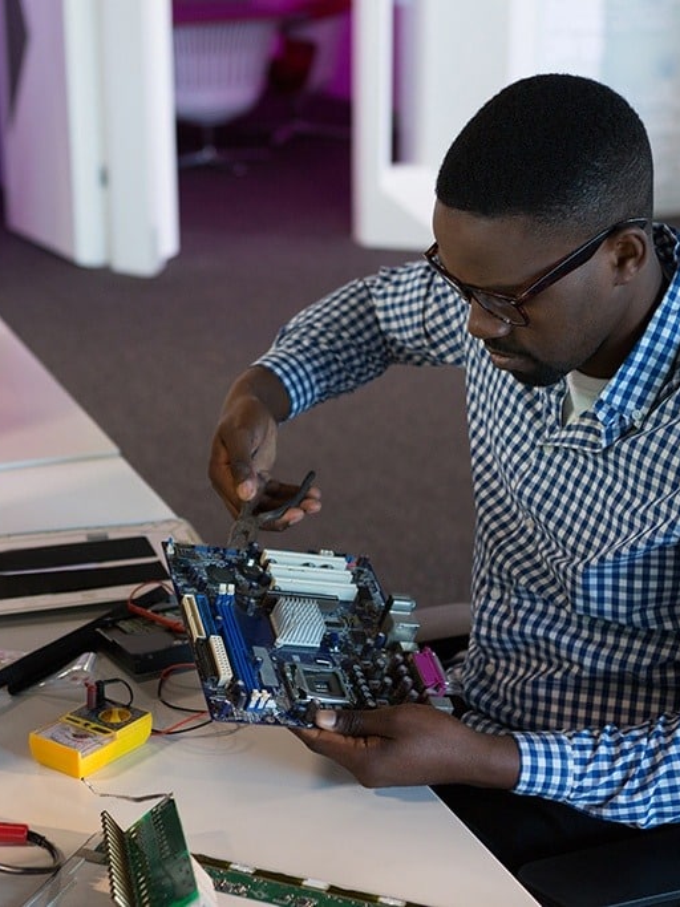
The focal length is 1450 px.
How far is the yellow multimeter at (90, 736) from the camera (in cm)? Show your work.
Edges: (50, 769), (129, 703)
True size: about 9.4 cm
Size in the image = sqrt((129 - 50)^2 + (769 - 703)^2) = 103 px
Distance from the camera = focal length * true size / size in the image = 1450 * 9.4 / 103 = 132.3 cm
